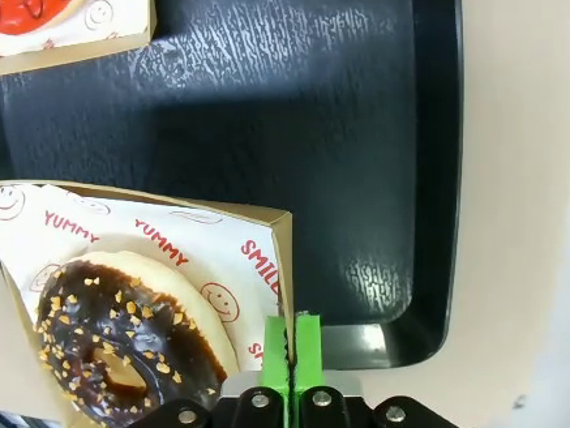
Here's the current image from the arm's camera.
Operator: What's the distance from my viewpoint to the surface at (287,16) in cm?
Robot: Estimated at 22.7 centimeters.
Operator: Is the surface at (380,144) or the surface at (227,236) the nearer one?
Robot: The surface at (227,236) is closer to the camera.
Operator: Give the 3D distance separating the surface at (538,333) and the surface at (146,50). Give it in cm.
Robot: roughly 31.7 centimeters
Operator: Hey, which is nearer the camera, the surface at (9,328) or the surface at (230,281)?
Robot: The nearer one is the surface at (230,281).
